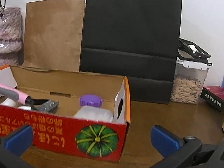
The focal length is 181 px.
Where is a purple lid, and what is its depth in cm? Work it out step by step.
Position in the image: (91, 100)
Endpoints: (79, 99), (102, 101)
Apparent span = sqrt((102 - 79)^2 + (101 - 99)^2) = 23 px
Real span ≈ 5.4 cm
Depth = focal length * real span / apparent span = 181 * 5.4 / 23 = 42.5 cm
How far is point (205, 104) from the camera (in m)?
0.479
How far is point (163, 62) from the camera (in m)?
0.440
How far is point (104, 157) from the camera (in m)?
0.248
